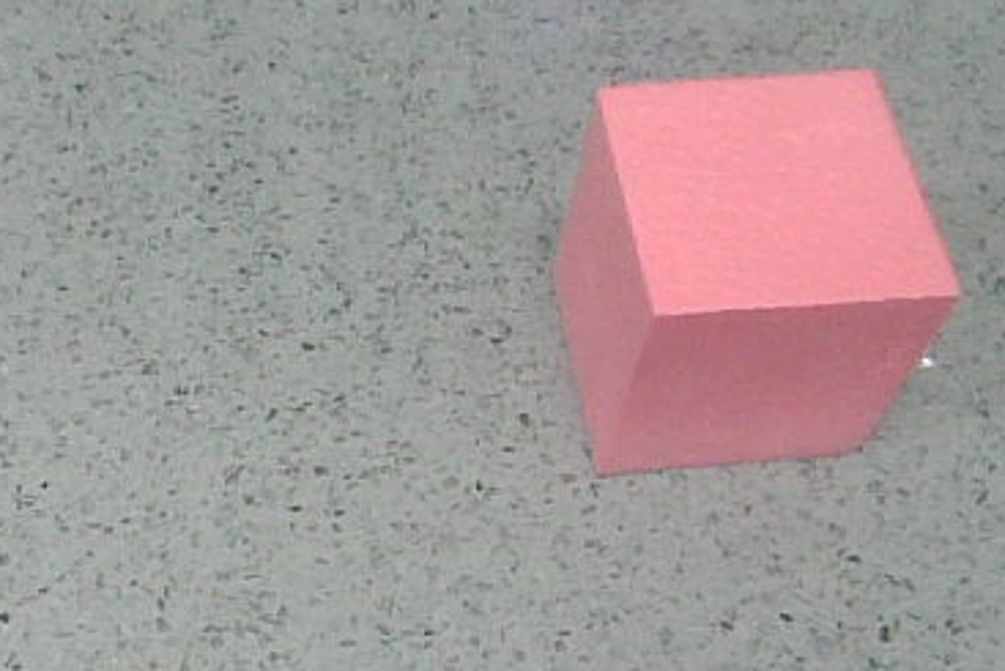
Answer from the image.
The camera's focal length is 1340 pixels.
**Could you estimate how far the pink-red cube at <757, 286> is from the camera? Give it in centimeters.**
Close to 25 centimeters.

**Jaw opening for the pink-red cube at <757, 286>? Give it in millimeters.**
Around 85 millimeters across.

